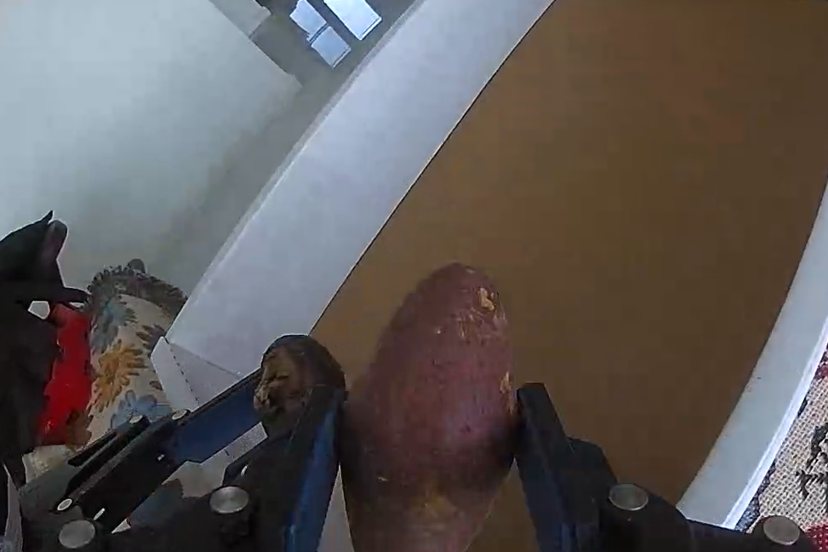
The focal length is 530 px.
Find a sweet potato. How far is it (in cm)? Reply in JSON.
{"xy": [428, 430], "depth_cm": 9.7}
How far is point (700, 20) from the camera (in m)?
0.312
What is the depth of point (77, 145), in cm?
149.2
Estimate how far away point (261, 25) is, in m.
2.929
